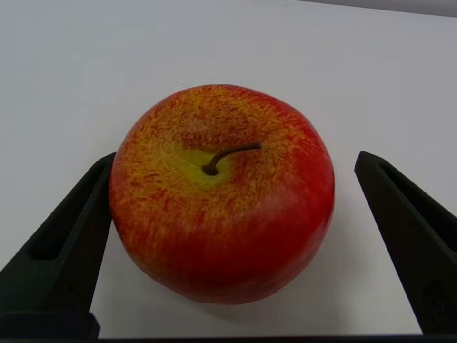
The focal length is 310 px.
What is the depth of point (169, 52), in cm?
21.7
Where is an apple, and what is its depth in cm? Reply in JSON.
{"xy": [221, 192], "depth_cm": 8.7}
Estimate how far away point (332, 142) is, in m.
0.175
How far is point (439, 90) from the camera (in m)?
0.185
